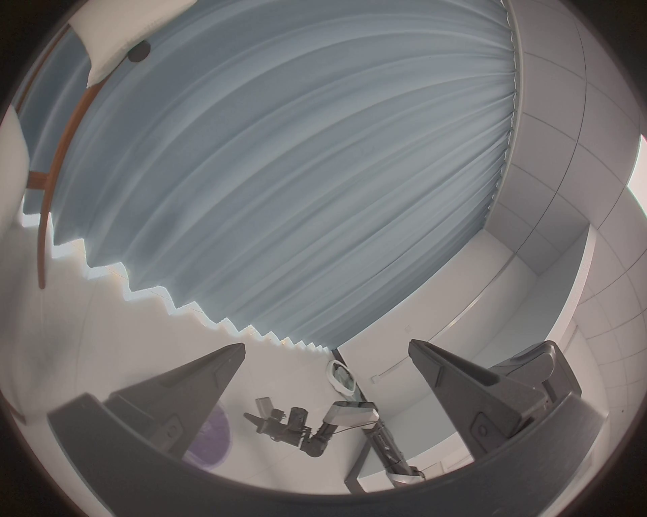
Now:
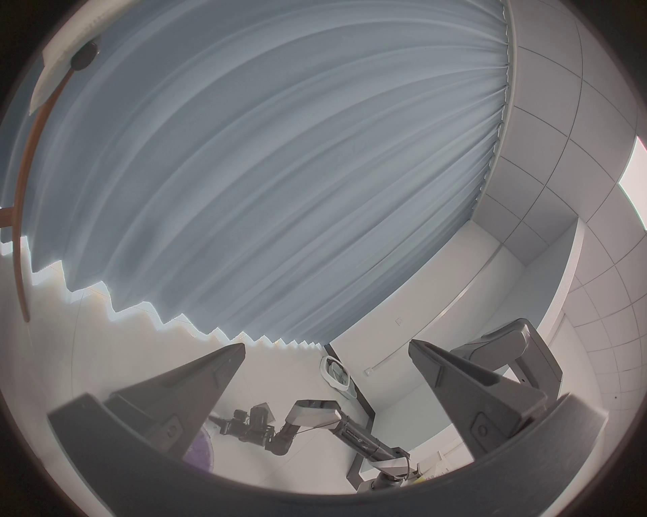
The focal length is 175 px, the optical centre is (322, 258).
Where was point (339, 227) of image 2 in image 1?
[348, 225]
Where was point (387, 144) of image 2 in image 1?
[394, 147]
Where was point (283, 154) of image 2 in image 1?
[297, 154]
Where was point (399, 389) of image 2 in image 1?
[405, 398]
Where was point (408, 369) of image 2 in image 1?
[415, 377]
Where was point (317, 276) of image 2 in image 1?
[326, 274]
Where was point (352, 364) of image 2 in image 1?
[359, 370]
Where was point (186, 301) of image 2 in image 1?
[199, 288]
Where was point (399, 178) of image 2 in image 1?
[407, 180]
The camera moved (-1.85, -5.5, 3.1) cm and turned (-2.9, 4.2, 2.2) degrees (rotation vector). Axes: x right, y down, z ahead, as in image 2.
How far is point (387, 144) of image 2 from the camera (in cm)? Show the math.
Same point in image 1: (394, 147)
Lens distortion: too large to triangulate
Depth by eye ≈ 54.8 cm
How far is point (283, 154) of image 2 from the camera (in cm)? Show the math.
Same point in image 1: (297, 154)
Lens distortion: too large to triangulate
Depth by eye ≈ 44.6 cm
